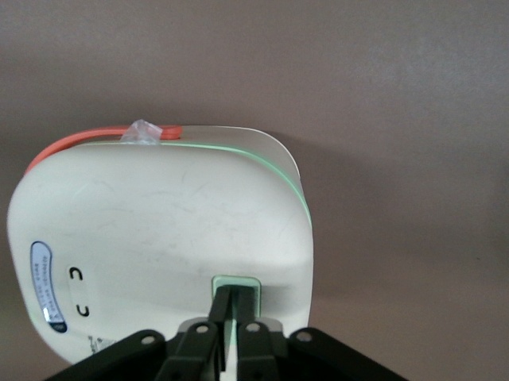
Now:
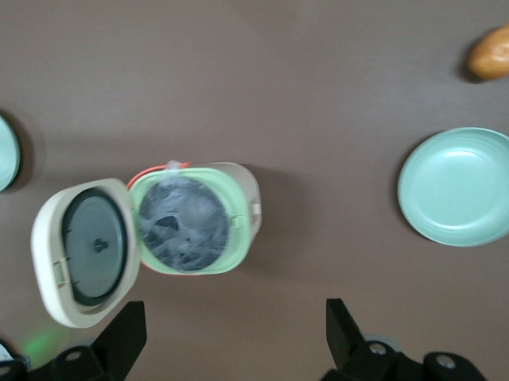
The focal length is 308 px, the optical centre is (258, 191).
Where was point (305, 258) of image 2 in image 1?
[355, 298]
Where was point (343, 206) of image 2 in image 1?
[436, 226]
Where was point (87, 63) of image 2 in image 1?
out of view
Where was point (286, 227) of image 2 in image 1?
[332, 249]
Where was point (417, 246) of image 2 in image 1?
out of view
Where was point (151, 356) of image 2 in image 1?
out of view
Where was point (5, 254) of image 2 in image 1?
out of view
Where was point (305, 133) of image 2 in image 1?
[397, 91]
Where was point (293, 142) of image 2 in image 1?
[371, 105]
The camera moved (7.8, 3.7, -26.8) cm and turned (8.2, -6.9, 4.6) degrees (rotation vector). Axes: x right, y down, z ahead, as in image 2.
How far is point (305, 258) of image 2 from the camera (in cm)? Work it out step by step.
In image 1: (355, 298)
Lens distortion: small
Corrected for the turn = (355, 298) rotated by (-8.2, 6.9, -4.6) degrees = (417, 347)
Shift in x = 417 - 305 = 112 px
Pixels from centre = 417 - 258 = 159 px
Depth = (focal length * move right - pixels from centre * move ahead) / shift = (308 * 7.8 - 159 * (-26.8)) / 112 = (2402.4 - (-4261.2)) / 112 = 6663.6 / 112 = 59.5 cm
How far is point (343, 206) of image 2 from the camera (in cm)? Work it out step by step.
In image 1: (436, 226)
Lens distortion: small
Corrected for the turn = (436, 226) rotated by (-8.2, 6.9, -4.6) degrees = (499, 259)
Shift in x = 499 - 343 = 156 px
Pixels from centre = 499 - 258 = 241 px
Depth = (focal length * move right - pixels from centre * move ahead) / shift = (308 * 7.8 - 241 * (-26.8)) / 156 = (2402.4 - (-6458.8)) / 156 = 8861.2 / 156 = 56.8 cm
